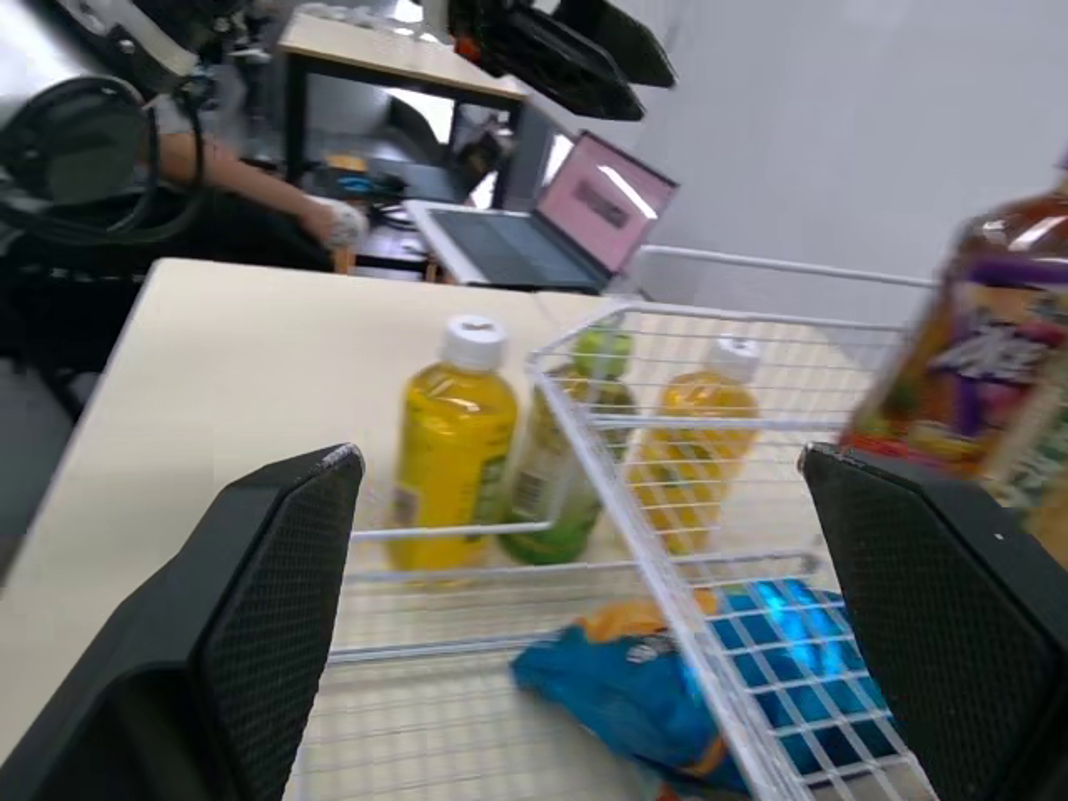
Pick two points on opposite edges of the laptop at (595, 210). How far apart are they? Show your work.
Actual size ≈ 35.5 cm
Endpoints: (481, 270), (661, 177)
Size in pixels = sqrt((661 - 481)^2 + (270 - 177)^2) = 203 px
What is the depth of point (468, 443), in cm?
35.2
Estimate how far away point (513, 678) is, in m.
0.364
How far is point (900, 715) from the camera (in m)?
0.079
